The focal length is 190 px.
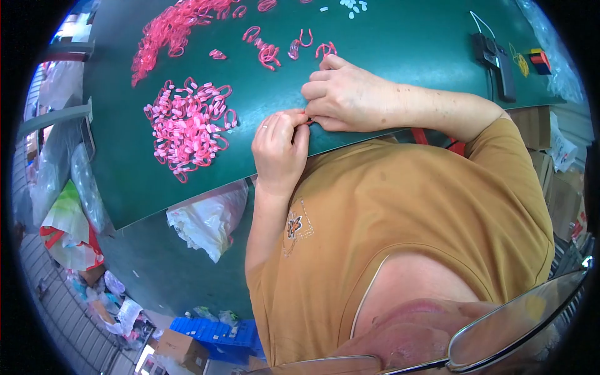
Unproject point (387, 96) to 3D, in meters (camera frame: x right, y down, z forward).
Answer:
(0.097, -0.113, 0.197)

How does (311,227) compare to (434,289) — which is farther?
(311,227)

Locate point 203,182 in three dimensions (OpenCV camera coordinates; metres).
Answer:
(-0.207, -0.014, 0.343)

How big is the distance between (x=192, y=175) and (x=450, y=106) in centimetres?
45.8

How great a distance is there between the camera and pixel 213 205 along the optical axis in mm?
791

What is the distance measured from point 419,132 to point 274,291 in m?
0.971

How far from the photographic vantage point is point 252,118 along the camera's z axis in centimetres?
30.2

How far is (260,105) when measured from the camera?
295mm

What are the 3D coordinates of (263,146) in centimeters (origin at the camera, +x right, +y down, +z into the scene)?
(-5.8, -5.7, 24.4)

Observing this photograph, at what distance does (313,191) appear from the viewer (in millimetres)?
281

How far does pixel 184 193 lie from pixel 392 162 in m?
0.392

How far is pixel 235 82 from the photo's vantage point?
11.27 inches

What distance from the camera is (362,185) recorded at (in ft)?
0.780

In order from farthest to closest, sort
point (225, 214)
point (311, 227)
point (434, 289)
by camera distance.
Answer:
1. point (225, 214)
2. point (311, 227)
3. point (434, 289)

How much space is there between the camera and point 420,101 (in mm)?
192

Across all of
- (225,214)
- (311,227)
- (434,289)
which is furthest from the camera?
(225,214)

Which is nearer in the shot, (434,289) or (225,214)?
(434,289)

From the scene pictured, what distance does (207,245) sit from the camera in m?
0.702

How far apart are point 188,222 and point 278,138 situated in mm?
672

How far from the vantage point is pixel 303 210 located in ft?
0.875

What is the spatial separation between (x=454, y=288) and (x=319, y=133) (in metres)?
0.289

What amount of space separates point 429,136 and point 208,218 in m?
1.130
